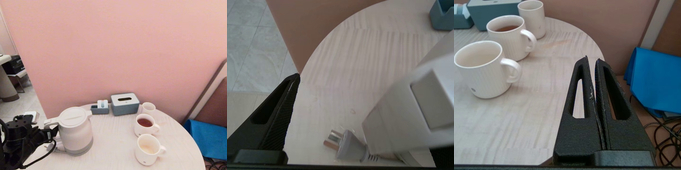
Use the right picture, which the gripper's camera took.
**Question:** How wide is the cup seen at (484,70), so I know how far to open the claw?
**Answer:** 95 mm

